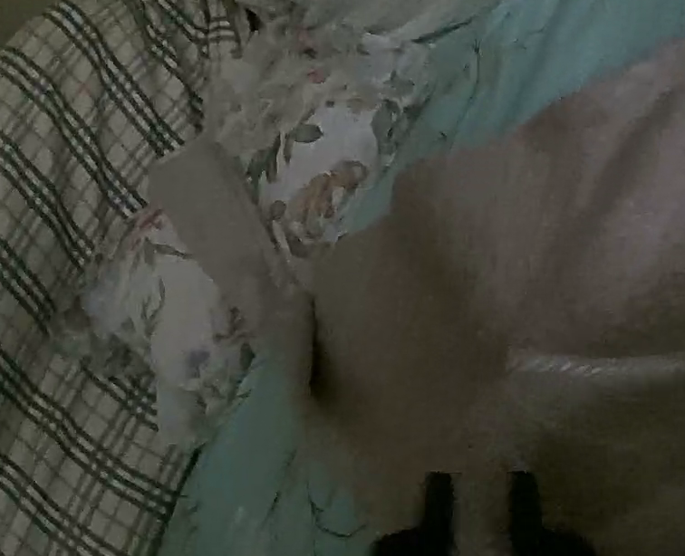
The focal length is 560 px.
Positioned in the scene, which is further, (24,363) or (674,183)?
(24,363)

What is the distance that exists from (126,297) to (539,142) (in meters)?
0.435

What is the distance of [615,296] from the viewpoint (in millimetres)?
164

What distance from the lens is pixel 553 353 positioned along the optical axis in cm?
17.5

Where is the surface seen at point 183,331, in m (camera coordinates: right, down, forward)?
(-0.152, 0.047, 0.511)

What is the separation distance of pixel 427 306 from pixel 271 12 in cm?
48.3

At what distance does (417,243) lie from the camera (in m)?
0.279

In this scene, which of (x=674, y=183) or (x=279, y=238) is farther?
(x=279, y=238)

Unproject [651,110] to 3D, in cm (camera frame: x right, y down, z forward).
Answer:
(11.4, -6.8, 18.3)

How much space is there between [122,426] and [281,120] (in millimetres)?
340

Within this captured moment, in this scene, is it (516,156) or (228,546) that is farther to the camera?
(228,546)

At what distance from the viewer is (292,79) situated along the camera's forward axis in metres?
0.558

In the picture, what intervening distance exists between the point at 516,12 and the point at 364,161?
0.185 meters

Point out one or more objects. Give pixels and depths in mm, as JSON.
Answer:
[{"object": "plaid cloth", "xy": [13, 311], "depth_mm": 488}, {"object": "sweater", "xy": [665, 257], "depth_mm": 154}]

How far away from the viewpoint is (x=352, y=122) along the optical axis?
48.5 cm

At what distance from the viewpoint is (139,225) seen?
21.59 inches

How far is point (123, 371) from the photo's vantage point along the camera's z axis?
55.6cm

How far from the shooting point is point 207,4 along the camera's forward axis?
62.1cm
